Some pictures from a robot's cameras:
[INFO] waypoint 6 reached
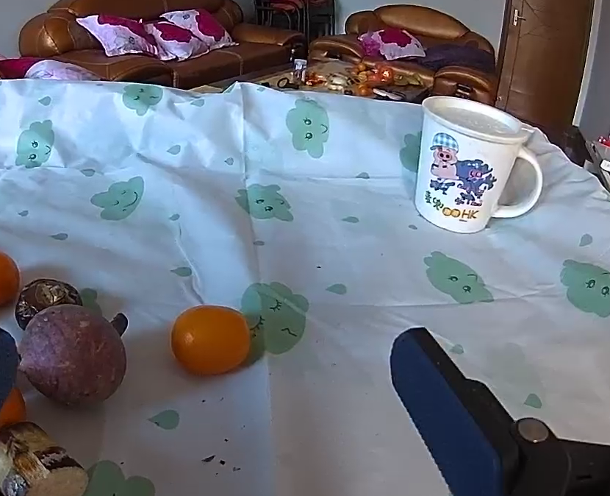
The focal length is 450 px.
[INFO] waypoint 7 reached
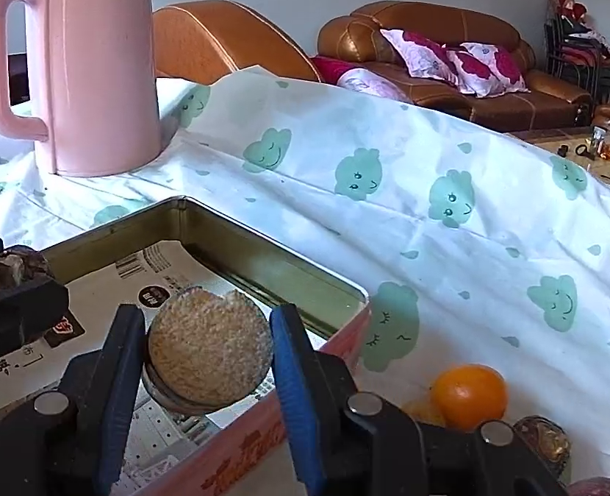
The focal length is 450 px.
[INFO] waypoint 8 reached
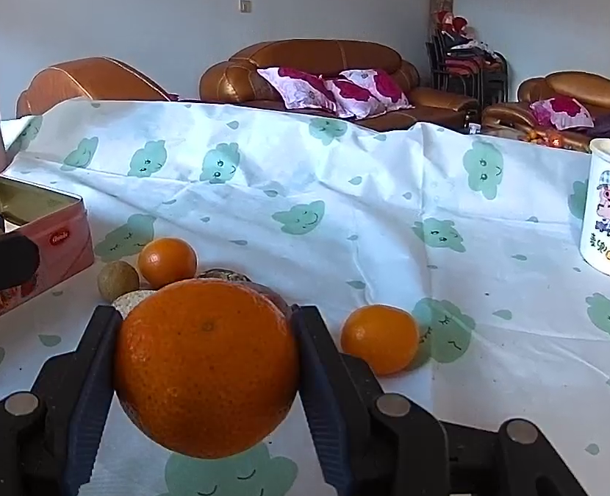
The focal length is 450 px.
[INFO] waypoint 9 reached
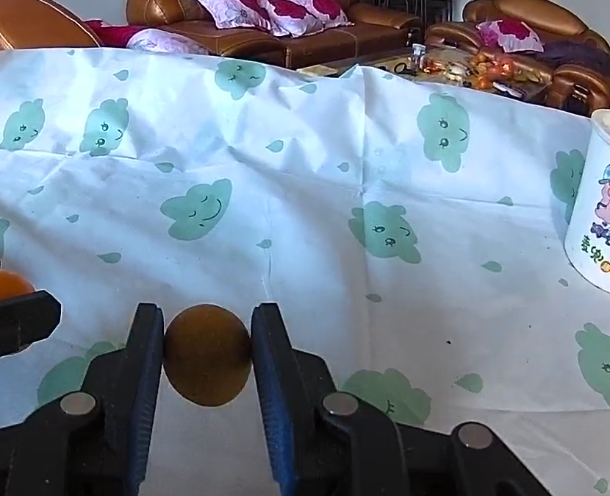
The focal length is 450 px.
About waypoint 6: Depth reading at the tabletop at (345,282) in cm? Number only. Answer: 30.1
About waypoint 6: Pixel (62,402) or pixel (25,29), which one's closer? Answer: pixel (62,402)
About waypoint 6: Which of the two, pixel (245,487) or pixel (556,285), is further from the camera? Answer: pixel (556,285)
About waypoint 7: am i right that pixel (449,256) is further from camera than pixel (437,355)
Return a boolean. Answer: True
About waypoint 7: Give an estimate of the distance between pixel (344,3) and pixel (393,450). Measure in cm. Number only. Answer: 296.5
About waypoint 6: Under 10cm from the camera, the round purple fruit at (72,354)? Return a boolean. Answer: False
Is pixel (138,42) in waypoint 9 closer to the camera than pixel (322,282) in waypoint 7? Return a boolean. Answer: False
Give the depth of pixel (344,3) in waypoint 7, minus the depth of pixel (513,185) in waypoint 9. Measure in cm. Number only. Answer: 224.8
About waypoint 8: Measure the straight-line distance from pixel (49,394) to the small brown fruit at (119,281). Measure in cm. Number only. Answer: 18.7
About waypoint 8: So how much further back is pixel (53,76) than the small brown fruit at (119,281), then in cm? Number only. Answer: 112.8
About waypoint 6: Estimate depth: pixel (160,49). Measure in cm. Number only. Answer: 238.0
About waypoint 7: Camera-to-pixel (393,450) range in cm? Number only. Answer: 7.2
